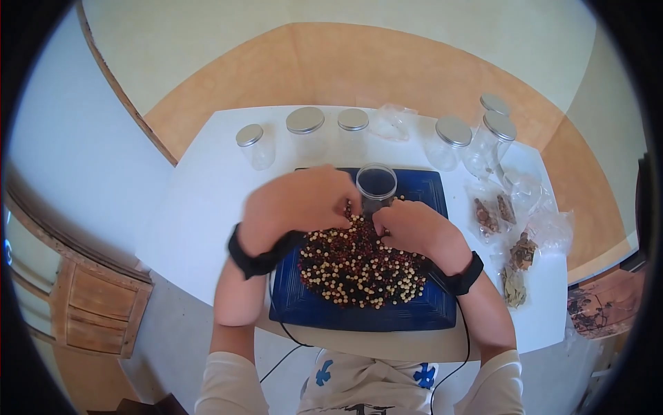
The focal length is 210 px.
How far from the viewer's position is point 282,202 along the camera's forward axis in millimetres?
193

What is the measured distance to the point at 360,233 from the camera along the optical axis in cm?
37.0

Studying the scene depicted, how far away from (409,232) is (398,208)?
3.8cm

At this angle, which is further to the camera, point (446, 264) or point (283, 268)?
point (283, 268)

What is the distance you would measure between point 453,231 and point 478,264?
6.1cm

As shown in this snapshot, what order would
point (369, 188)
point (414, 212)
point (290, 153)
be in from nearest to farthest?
point (414, 212)
point (369, 188)
point (290, 153)

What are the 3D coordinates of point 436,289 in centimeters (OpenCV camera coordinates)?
(18.2, 14.0, 31.0)

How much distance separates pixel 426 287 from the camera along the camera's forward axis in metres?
0.32

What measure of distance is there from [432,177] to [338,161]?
0.21 m

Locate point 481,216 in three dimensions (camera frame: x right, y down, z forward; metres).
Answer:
(0.312, 0.019, 0.354)

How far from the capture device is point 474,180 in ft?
1.35

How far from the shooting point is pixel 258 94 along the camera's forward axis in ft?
3.93

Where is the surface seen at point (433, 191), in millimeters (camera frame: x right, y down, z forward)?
(211, -32, 394)

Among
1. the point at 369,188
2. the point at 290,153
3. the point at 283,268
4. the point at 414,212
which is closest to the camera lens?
the point at 414,212

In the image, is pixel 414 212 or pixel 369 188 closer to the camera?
pixel 414 212

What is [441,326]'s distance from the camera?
0.27m

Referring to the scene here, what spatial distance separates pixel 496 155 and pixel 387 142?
0.31m

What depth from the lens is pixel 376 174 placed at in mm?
392

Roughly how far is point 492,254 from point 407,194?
0.739 ft

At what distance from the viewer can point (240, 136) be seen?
0.43 meters

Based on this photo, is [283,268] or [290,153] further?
[290,153]

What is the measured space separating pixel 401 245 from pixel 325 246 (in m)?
0.14

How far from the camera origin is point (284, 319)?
1.030 ft
